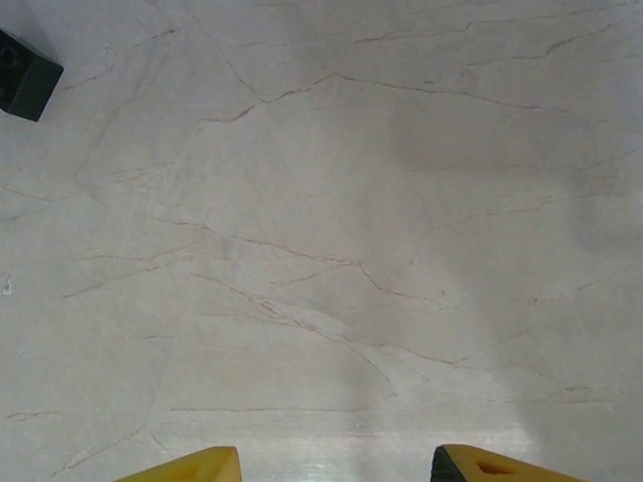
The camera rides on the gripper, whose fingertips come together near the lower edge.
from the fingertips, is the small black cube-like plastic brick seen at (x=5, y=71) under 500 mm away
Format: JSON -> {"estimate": true}
